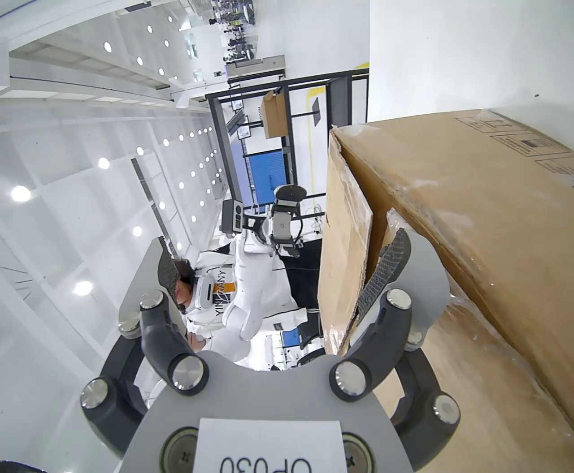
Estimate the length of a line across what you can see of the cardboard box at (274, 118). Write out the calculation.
Actual size ~ 24.1 cm
Edge pixels: (271, 91), (277, 136)
Apparent size = sqrt((277 - 271)**2 + (136 - 91)**2) = 45 px
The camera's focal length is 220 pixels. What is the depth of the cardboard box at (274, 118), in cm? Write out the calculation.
Distance from the camera = focal length * actual size / apparent size = 220 * 24.1 / 45 = 117.8 cm
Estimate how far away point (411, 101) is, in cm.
29.0
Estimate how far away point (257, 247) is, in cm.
56.1
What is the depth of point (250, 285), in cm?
64.8
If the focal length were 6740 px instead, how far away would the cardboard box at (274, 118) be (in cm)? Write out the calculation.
Distance from the camera = focal length * actual size / apparent size = 6740 * 24.1 / 45 = 3609.6 cm
